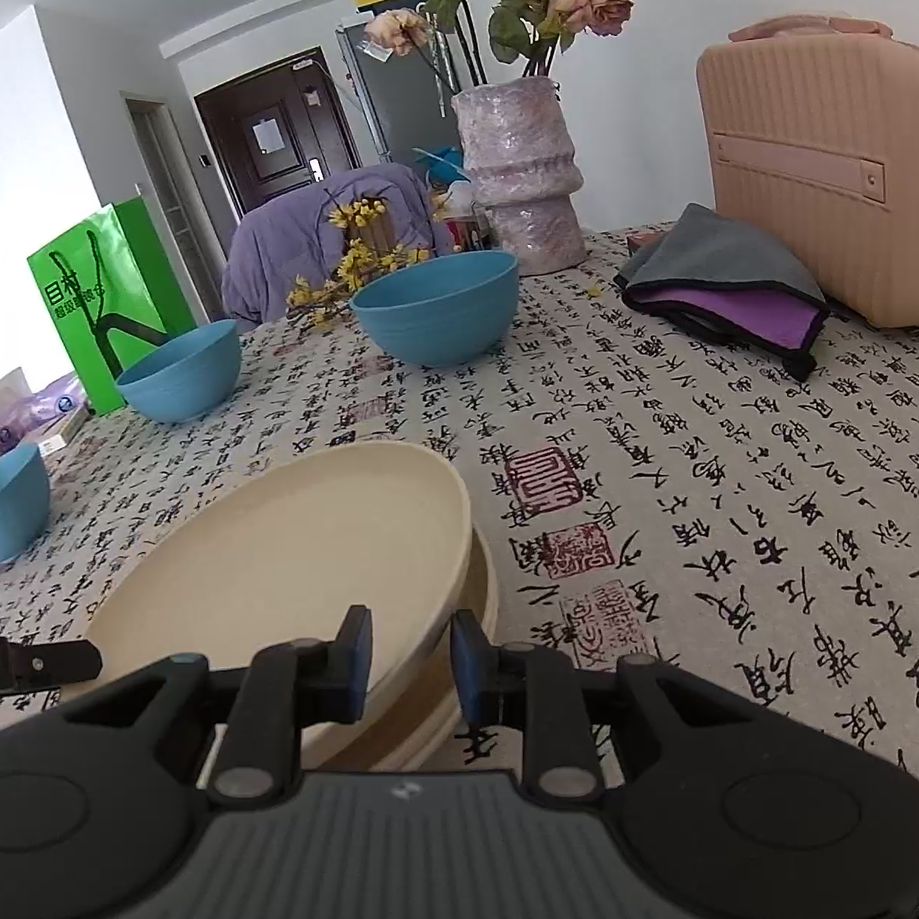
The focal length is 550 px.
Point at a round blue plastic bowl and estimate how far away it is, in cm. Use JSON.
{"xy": [437, 312], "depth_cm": 38.8}
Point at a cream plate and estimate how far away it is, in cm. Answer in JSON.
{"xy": [368, 523], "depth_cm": 21.9}
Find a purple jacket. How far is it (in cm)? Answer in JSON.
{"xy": [285, 239], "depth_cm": 119.0}
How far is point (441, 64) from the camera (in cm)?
232.7
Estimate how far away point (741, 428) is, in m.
0.274
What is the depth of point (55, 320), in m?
0.634
